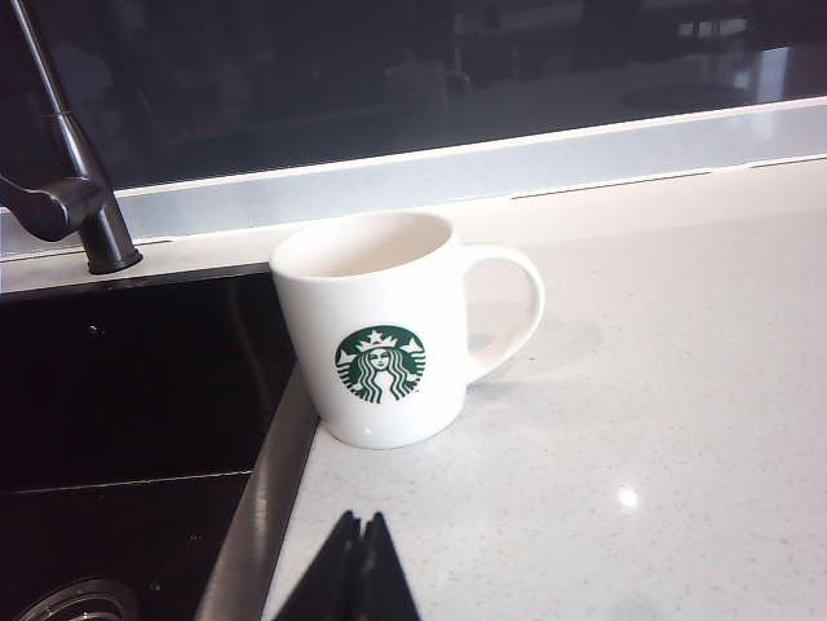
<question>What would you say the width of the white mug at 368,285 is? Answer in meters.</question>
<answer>0.119</answer>
